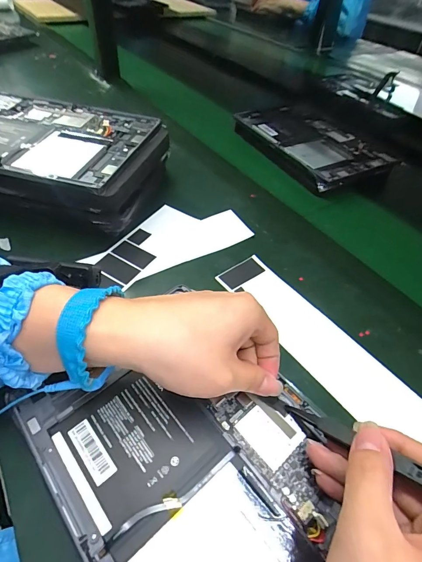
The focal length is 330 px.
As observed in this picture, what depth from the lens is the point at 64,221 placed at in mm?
396

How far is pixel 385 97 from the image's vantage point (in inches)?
29.71

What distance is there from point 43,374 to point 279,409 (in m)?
0.169

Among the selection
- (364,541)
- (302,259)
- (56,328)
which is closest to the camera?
(364,541)

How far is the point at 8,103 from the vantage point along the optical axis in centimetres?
45.2

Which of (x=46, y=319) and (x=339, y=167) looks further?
(x=339, y=167)

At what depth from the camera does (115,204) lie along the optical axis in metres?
0.343

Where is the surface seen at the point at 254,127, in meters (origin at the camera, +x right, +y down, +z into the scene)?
(0.077, -0.271, 0.579)

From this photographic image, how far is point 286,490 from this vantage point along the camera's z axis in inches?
8.28

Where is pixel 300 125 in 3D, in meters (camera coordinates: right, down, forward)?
(0.165, -0.285, 0.601)

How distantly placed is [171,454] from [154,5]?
145.1cm

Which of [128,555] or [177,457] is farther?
[177,457]

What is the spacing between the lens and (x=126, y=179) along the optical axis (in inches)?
13.76

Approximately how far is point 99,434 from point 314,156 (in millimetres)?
483

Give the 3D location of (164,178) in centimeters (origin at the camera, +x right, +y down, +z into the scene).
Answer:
(-6.9, -15.5, 49.4)

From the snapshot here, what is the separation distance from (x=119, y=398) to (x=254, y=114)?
1.846 ft

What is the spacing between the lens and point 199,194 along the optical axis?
0.467 m

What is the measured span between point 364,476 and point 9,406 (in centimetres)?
23.3

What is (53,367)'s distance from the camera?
213mm

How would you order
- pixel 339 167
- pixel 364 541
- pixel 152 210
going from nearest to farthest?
1. pixel 364 541
2. pixel 152 210
3. pixel 339 167

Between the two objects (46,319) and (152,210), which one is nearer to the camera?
(46,319)

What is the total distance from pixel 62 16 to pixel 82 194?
44.58 inches

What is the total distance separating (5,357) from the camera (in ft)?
0.638
